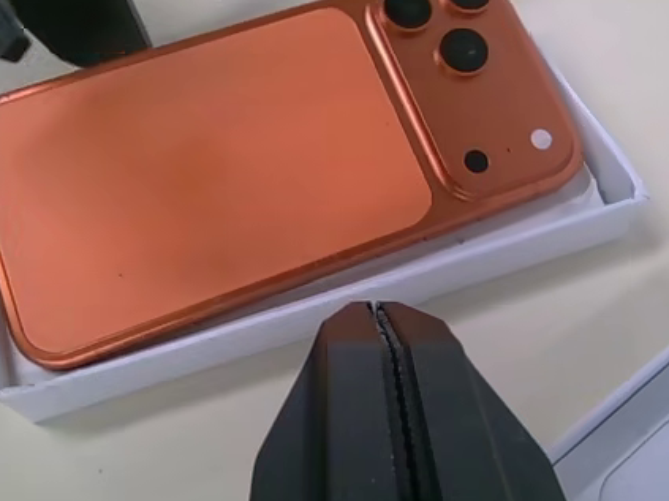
How far into the scene is the white box at pixel column 294, row 316, counting from the camera, in cm? Roughly 16.7cm.
What is the true 3D distance from point column 552, row 373 to point column 620, row 193, in cm? Roughly 6.0cm.
Estimate the camera's range to point column 620, row 193. Answer in cm. Roughly 19.3cm.
Measure point column 116, row 339 to the white box at pixel column 294, row 316, straight line. Answer in cm. Roughly 4.6cm.
How long would a straight line from point column 404, row 310 to point column 521, row 176 be, in cm? Roughly 10.8cm.
For this image, determine the depth of point column 404, row 310. Answer in cm. Roughly 8.9cm.
